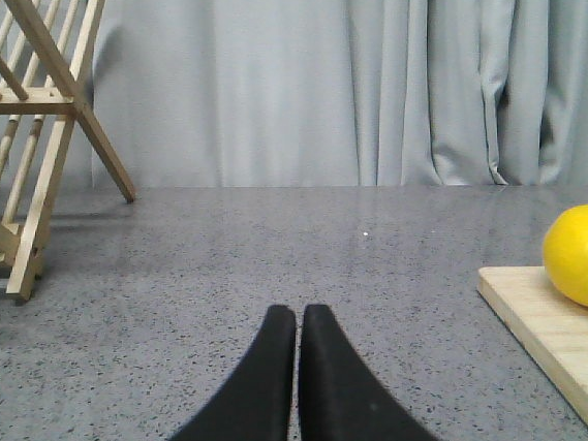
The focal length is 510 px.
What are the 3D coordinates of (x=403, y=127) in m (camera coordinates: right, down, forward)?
(0.149, -0.126, 0.685)

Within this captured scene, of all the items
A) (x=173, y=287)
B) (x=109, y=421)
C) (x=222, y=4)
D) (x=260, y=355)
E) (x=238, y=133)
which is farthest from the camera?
(x=238, y=133)

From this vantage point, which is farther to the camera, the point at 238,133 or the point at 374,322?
the point at 238,133

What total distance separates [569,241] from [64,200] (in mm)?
572

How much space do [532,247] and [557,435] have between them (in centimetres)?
26.8

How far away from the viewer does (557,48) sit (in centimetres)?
66.3

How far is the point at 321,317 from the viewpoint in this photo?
0.106 meters

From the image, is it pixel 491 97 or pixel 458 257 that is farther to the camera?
pixel 491 97

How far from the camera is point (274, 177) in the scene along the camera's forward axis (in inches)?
28.39

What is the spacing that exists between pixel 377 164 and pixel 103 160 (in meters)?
0.360

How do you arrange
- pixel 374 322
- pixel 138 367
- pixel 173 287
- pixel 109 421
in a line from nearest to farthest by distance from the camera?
pixel 109 421 < pixel 138 367 < pixel 374 322 < pixel 173 287

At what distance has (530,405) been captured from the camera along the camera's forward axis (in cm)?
27.4

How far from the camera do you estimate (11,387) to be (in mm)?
296

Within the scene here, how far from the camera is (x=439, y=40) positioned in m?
0.657

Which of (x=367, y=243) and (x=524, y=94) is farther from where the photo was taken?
(x=524, y=94)

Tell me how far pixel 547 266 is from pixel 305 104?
419 mm

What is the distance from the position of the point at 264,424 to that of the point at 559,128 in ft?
2.403

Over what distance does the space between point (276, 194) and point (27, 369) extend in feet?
1.342

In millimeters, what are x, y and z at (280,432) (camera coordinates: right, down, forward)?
(-2, 28, 70)

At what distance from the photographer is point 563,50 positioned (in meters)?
0.660

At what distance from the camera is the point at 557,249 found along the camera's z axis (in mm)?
328

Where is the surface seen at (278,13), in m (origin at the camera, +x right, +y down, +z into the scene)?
(-0.020, -0.267, 0.649)

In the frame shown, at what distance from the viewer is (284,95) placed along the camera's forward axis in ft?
2.233
